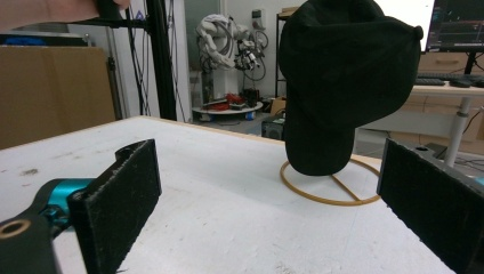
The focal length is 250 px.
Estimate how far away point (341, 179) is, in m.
0.385
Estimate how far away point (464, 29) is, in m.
1.348
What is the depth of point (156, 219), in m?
0.302
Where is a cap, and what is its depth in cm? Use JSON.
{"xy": [341, 80], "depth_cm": 26.8}
